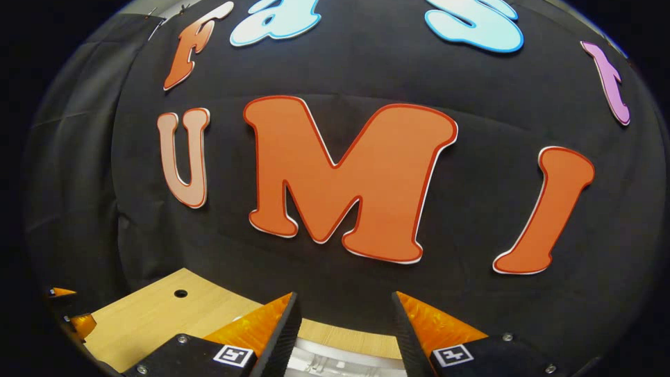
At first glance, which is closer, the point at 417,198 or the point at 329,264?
the point at 417,198

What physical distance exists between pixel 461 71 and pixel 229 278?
2.698ft

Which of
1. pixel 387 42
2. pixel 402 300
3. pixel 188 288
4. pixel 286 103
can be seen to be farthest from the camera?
pixel 188 288

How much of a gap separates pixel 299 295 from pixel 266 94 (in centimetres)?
52.6

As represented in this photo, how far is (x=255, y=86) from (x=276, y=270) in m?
0.462

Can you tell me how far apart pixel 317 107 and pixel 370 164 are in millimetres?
131

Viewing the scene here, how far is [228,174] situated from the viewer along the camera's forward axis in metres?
0.434

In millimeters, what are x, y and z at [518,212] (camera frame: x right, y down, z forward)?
(305, 38, 273)

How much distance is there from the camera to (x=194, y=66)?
0.390m

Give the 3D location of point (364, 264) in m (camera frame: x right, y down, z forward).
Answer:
(0.057, 0.166, 0.400)

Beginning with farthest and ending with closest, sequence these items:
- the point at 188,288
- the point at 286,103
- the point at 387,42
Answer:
the point at 188,288 → the point at 286,103 → the point at 387,42

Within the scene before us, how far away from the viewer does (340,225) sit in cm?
38.1

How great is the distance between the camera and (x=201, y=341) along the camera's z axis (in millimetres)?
60

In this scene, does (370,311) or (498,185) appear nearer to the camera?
(498,185)

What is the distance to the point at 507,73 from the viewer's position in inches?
8.62

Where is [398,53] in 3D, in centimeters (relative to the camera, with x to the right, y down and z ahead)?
(9.2, -23.6, 26.9)

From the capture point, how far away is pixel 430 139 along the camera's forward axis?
0.290m

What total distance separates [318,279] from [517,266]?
42.9cm

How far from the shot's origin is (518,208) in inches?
10.72

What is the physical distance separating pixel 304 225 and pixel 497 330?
1.987 feet

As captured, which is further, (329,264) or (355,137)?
(329,264)

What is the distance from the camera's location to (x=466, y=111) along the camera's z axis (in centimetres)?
26.4

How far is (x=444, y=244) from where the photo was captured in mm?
336
